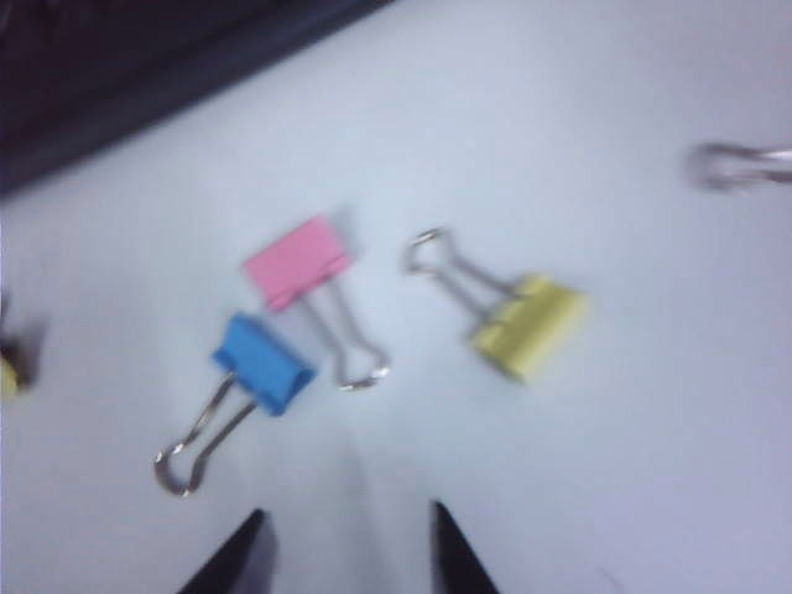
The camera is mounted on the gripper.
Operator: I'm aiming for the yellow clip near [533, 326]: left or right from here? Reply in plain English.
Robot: It's right for the yellow clip near [533, 326].
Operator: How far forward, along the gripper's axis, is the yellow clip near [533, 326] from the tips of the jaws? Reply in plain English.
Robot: About 5.7 centimetres, forward only.
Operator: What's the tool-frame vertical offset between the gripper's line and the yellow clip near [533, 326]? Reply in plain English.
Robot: Moving 0.4 centimetres up aligns it.
